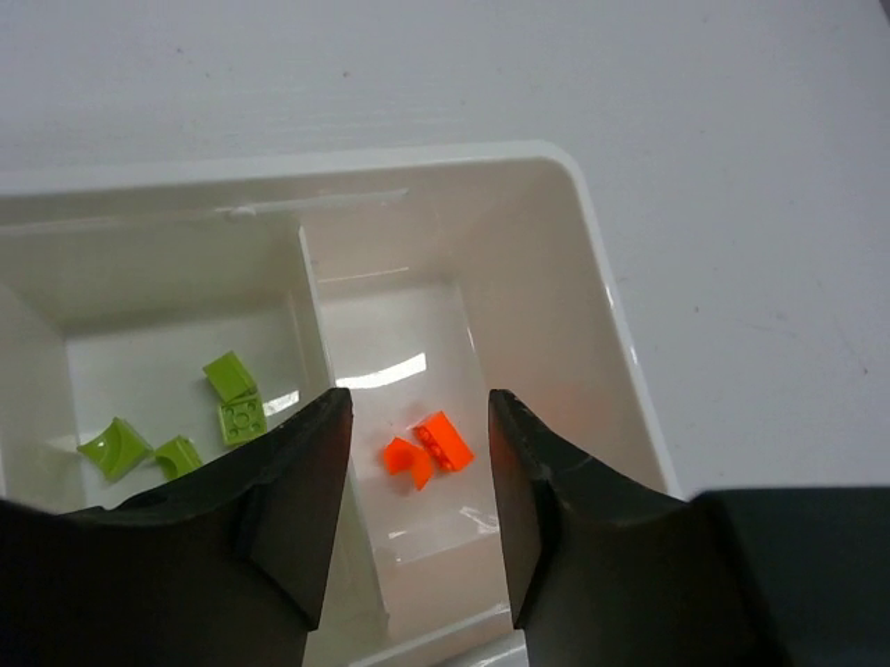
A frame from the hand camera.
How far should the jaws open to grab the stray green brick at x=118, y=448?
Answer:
0.7 inches
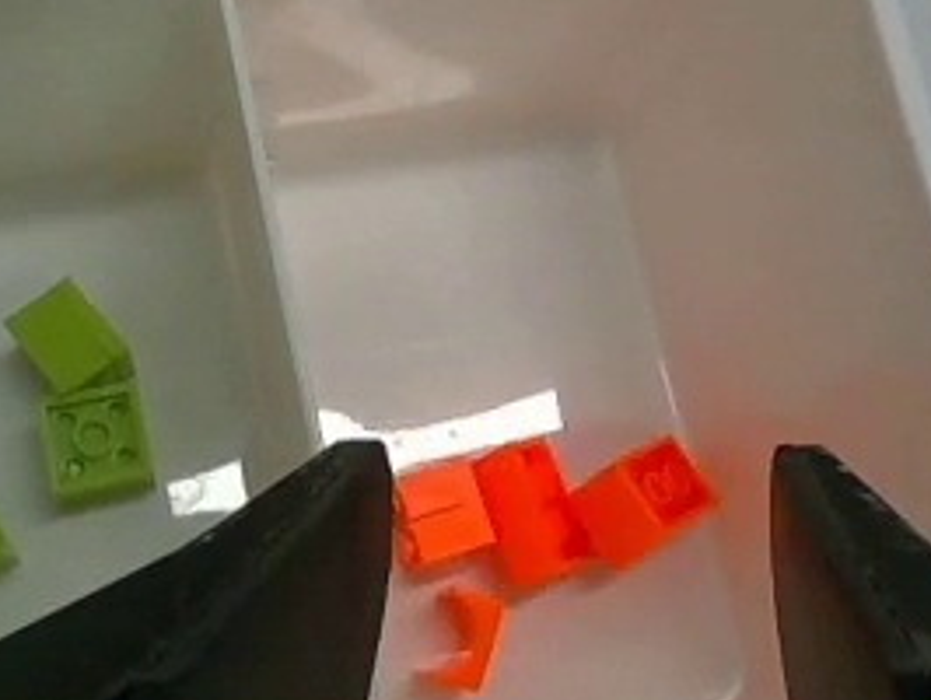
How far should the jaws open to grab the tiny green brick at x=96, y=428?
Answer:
0.6 inches
